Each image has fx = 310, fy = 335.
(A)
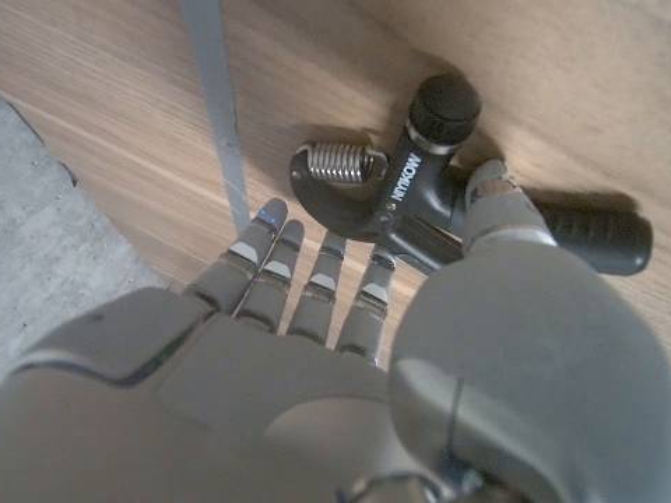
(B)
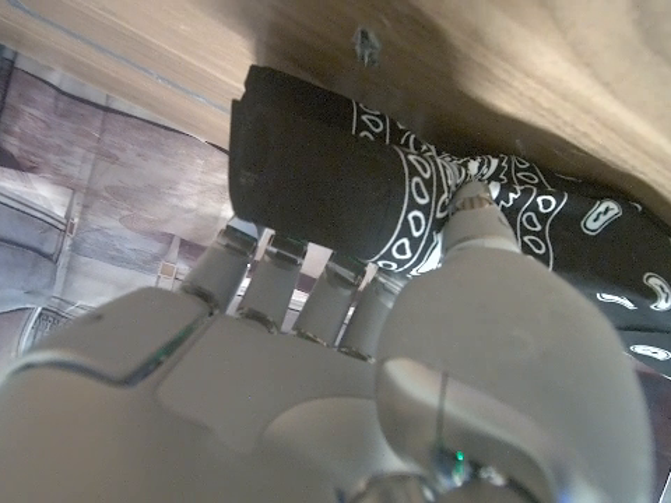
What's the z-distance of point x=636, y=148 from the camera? 13.2 cm.
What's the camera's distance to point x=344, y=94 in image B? 18.2 cm.
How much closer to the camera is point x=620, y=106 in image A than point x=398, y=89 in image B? 6.1 cm.
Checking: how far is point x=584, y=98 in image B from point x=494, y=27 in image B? 4.4 cm.
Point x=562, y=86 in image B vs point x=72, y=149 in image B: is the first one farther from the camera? No.
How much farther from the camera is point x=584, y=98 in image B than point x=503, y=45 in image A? 2.4 cm.
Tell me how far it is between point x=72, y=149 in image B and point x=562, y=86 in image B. 68.6 cm.
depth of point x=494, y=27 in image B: 10.1 cm.
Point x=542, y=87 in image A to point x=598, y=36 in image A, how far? 1.5 cm.
